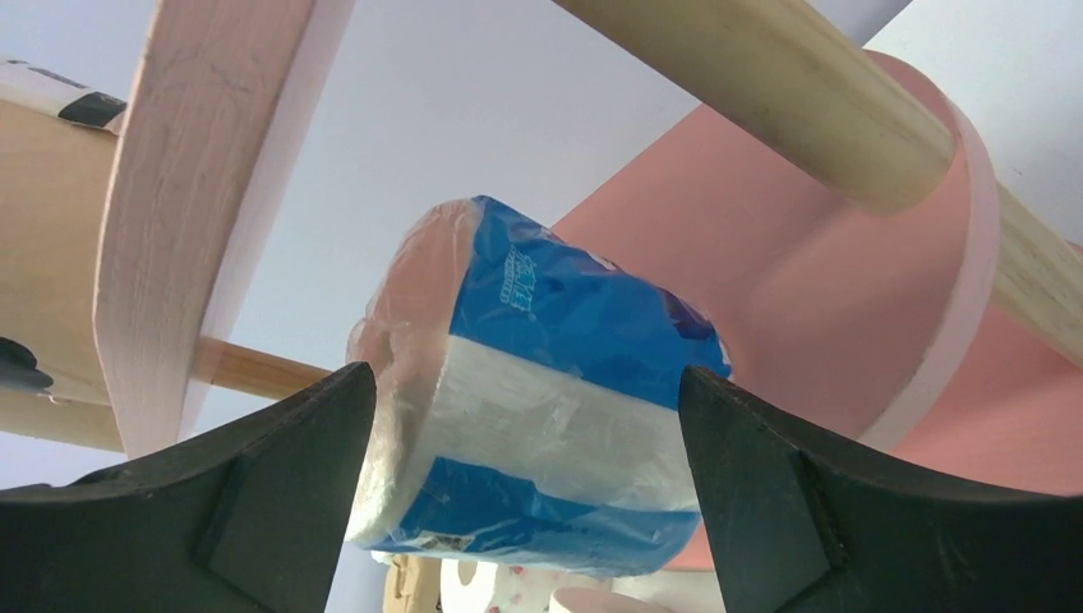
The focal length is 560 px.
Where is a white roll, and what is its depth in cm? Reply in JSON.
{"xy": [483, 588], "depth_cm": 43.5}
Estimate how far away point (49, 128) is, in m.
0.16
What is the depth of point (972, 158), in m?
0.15
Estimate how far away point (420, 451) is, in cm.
13.2
